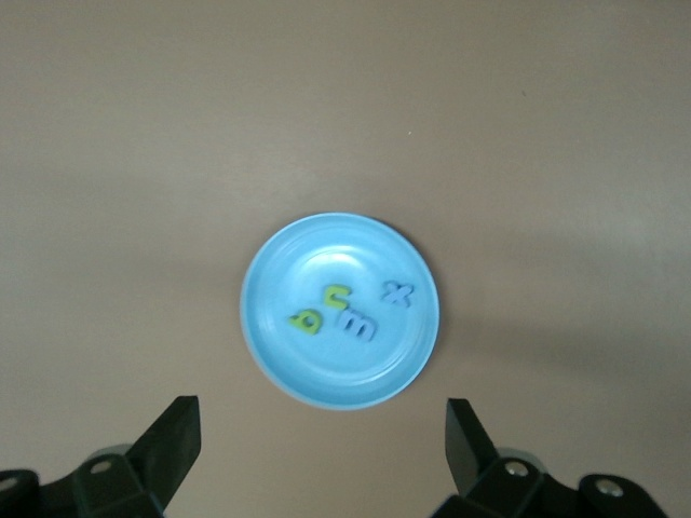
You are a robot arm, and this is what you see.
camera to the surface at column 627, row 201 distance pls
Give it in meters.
0.38 m.
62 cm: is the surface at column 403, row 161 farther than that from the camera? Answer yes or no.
No.
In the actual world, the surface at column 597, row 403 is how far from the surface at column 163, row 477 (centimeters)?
42 cm.
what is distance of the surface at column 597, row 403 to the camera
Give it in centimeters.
41 cm.
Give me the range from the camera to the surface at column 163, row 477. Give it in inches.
5 in.
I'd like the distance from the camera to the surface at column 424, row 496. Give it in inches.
18 in.
